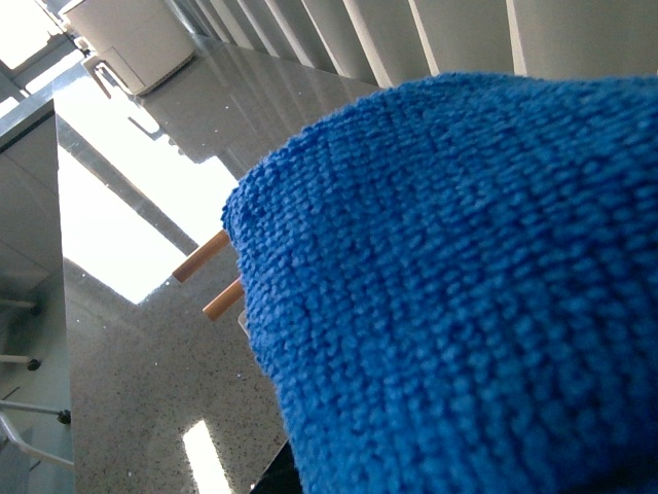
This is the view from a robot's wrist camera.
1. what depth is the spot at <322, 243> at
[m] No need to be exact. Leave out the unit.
0.07
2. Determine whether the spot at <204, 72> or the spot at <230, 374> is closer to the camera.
spot at <230, 374>
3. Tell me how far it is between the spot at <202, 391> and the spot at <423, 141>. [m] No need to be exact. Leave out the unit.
0.45
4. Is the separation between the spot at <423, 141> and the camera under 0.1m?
Yes
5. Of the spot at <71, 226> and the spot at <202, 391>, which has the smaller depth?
spot at <202, 391>
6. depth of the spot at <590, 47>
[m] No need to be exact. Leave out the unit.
0.39
